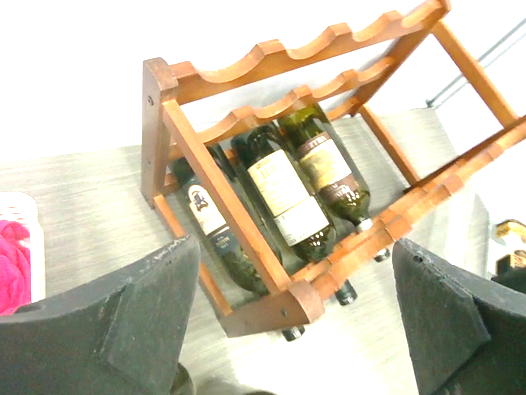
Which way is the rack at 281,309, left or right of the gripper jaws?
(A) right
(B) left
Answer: B
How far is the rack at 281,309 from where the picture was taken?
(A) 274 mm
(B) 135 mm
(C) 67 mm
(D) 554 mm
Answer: A
